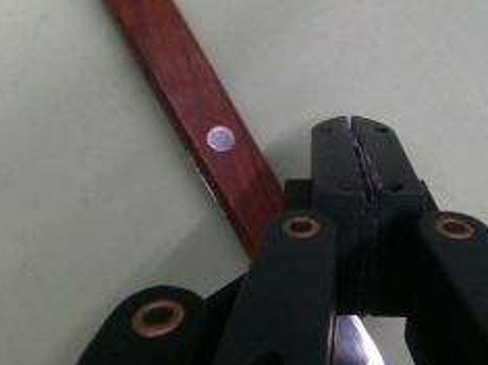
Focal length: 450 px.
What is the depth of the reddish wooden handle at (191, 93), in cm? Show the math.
True size ≈ 1.4 cm
Opposite edges: (166, 108), (217, 79)
Size in the image = √((217 - 166)² + (108 - 79)²) = 59 px
Distance = focal length · true size / size in the image = 450 · 1.4 / 59 = 10.7 cm
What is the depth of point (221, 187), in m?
0.099
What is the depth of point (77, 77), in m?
0.112
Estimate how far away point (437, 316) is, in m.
0.061
